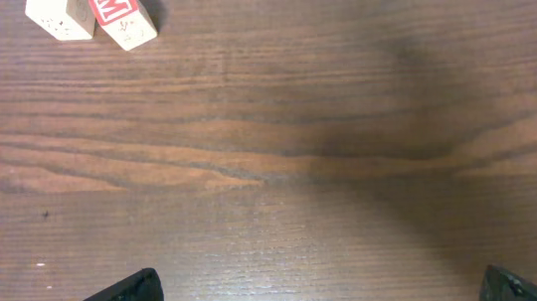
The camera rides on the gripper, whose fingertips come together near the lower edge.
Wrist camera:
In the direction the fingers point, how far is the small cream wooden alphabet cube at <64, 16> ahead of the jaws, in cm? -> 19.5
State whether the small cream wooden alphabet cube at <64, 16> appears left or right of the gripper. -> left
